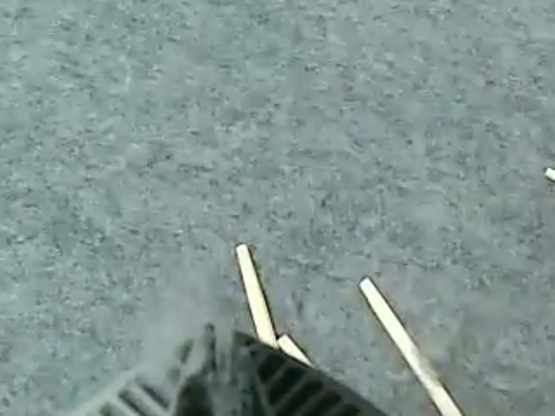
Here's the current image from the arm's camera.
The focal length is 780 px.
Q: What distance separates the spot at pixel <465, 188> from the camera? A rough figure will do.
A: 13 inches
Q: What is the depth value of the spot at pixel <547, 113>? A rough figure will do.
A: 14 inches
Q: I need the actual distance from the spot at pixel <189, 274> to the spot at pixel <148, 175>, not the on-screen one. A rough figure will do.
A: 2 inches
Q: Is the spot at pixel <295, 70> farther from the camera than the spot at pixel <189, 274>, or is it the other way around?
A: The spot at pixel <295, 70>
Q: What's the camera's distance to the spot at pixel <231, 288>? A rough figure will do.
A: 11 inches
